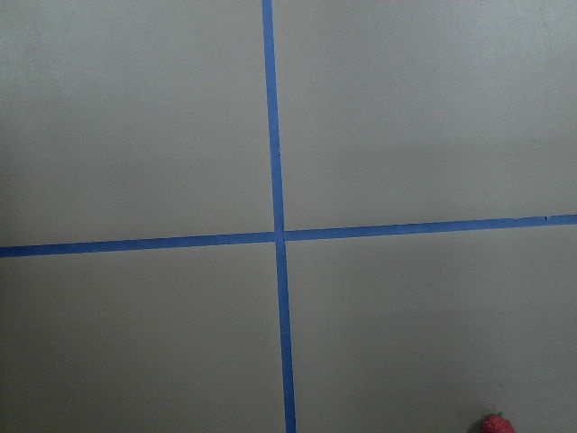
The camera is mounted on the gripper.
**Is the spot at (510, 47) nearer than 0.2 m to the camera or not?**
no

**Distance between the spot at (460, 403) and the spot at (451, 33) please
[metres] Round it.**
0.37 m

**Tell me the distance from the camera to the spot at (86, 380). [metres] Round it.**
0.41 m

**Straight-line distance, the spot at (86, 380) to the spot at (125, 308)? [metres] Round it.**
0.08 m

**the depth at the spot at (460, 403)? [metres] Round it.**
0.41 m

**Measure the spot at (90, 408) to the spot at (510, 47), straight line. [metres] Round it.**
0.55 m

